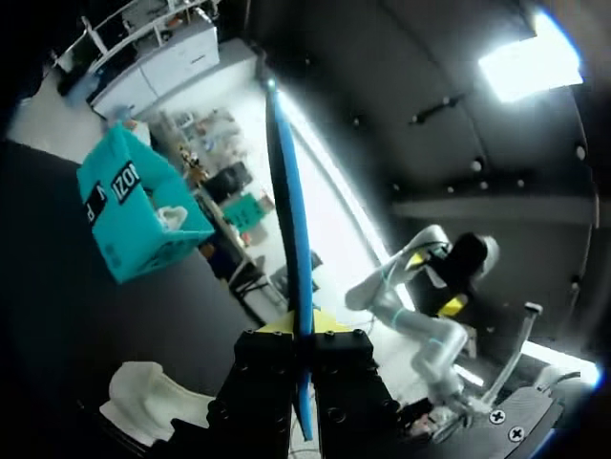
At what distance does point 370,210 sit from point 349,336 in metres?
3.491

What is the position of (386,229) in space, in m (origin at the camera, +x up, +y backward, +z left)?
(0.084, -3.461, -1.448)

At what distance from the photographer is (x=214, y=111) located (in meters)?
2.836

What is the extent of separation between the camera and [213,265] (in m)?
2.629

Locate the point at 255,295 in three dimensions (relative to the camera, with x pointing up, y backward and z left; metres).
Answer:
(-1.001, -3.124, 0.831)

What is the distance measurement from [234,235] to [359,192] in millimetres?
2121

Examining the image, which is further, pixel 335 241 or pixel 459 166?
pixel 335 241

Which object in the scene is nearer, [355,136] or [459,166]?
[459,166]

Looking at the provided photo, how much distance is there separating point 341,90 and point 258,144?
163.1 cm

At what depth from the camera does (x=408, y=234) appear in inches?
133.41

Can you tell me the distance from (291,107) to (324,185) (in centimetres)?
142.6

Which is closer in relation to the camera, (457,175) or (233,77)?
(457,175)

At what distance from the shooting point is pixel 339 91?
100.99 inches

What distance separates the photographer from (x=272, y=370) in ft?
0.205

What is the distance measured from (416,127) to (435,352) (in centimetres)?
246.1

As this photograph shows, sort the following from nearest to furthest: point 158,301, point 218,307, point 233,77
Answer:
point 158,301 → point 218,307 → point 233,77

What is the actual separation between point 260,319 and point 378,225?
8.643ft

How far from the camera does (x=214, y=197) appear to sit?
2.481 m

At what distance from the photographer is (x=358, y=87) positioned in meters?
2.244

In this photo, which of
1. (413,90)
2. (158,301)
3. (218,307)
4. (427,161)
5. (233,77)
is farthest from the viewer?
(233,77)

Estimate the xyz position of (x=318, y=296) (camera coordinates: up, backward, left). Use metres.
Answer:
(-1.064, -3.338, -0.208)

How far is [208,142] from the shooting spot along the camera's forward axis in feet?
9.380

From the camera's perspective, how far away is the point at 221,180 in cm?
249.3
